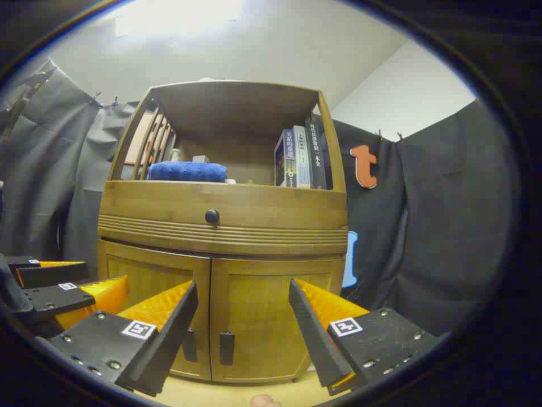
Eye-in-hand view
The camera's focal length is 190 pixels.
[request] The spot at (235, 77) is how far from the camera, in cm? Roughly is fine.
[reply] 160 centimeters
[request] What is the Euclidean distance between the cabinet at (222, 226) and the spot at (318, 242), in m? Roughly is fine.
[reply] 0.17 meters
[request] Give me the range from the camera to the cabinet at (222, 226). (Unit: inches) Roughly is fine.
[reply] 11 inches
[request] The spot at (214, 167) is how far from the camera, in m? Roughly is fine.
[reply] 0.34 meters
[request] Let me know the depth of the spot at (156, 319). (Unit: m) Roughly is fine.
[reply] 0.07 meters
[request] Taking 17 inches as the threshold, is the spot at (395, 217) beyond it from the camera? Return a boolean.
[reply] True
